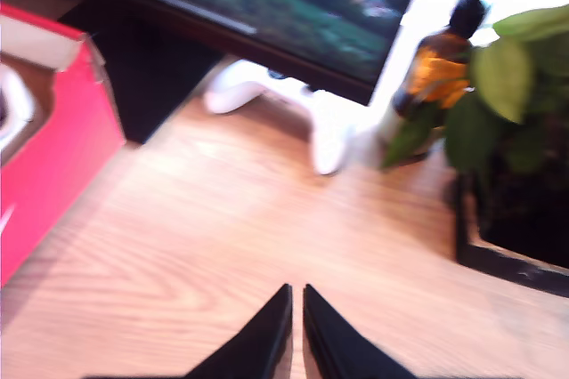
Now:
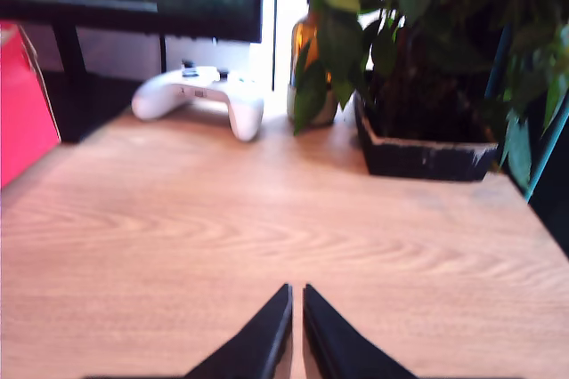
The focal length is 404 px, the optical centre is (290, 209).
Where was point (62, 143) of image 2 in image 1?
[126, 144]
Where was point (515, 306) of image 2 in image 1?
out of view
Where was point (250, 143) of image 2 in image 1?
[328, 177]
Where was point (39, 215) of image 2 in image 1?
[97, 264]
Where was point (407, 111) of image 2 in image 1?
[524, 186]
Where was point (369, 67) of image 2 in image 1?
hidden
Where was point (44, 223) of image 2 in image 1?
[101, 278]
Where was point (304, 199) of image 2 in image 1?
[373, 289]
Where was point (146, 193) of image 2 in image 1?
[207, 246]
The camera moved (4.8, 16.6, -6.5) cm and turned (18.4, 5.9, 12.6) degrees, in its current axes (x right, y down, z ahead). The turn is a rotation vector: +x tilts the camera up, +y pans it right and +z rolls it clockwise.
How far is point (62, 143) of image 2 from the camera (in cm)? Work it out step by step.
In image 1: (126, 144)
Lens distortion: small
Without the rotation = (126, 144) rotated by (-18.4, -5.9, -12.6) degrees = (76, 319)
Parallax in y = 319 - 143 = 176 px
Pixels from centre = 319 - 209 = 110 px
Depth = (focal length * move down - pixels from centre * move ahead) / parallax = (404 * 16.6 - 110 * (-6.5)) / 176 = (6706.4 - (-715)) / 176 = 7421.4 / 176 = 42.2 cm
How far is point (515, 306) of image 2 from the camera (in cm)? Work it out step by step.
In image 1: out of view, so can't triangulate
Estimated depth ~ 28.0 cm
